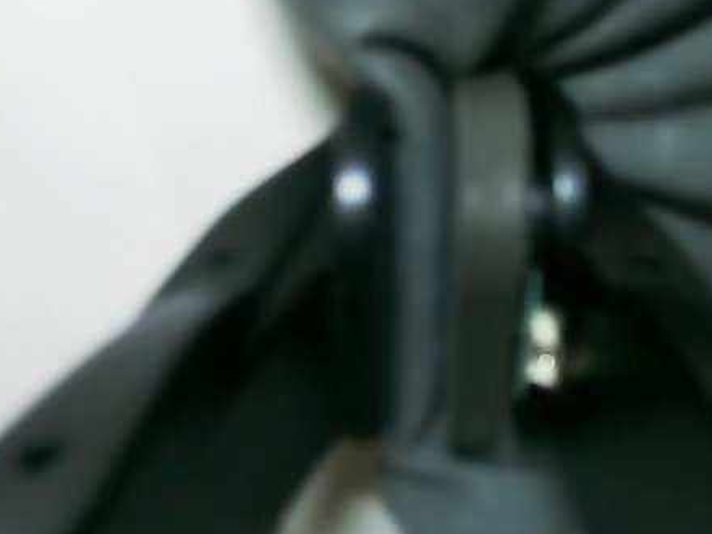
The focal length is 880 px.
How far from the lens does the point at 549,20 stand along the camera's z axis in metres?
0.099

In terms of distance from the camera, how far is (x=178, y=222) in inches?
4.38

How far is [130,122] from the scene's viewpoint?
108 millimetres

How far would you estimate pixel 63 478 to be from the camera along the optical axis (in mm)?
64

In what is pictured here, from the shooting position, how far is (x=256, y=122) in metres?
0.110

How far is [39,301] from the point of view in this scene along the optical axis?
0.110 metres

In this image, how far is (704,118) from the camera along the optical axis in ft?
0.339

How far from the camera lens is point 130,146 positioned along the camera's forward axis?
4.27 inches

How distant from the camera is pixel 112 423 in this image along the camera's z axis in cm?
6.9
